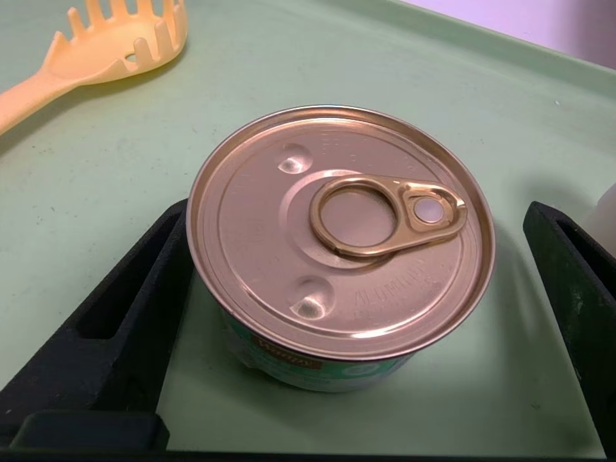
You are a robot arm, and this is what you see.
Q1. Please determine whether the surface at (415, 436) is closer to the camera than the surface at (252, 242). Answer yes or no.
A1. no

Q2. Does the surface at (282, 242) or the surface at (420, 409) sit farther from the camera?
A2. The farther one is the surface at (420, 409).

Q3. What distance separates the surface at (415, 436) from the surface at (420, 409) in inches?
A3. I'd say 0.3 inches.

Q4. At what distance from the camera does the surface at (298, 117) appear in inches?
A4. The depth is 4.3 inches.

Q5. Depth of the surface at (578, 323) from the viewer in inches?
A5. I'd say 3.5 inches.

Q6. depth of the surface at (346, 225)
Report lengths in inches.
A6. It's about 3.7 inches away.

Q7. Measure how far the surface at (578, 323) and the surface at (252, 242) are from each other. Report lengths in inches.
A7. Roughly 2.9 inches.

